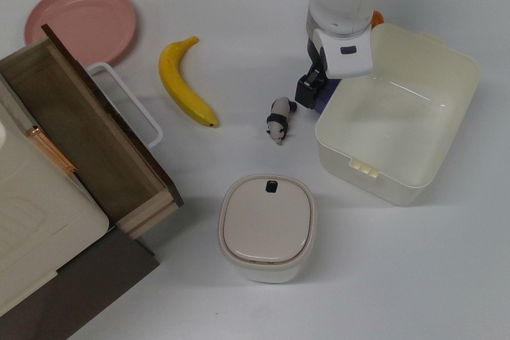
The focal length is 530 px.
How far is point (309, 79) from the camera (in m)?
0.795
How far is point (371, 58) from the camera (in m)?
0.706
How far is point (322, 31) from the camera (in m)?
0.699
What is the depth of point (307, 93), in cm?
80.0
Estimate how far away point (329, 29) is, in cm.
69.1
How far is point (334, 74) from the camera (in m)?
0.698
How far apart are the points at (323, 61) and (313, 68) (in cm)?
8.7
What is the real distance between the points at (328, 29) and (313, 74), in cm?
11.9
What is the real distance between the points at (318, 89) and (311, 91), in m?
0.044
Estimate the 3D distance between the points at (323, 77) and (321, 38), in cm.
12.4
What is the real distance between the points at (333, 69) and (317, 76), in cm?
11.2
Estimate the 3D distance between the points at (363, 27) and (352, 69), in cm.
5.8
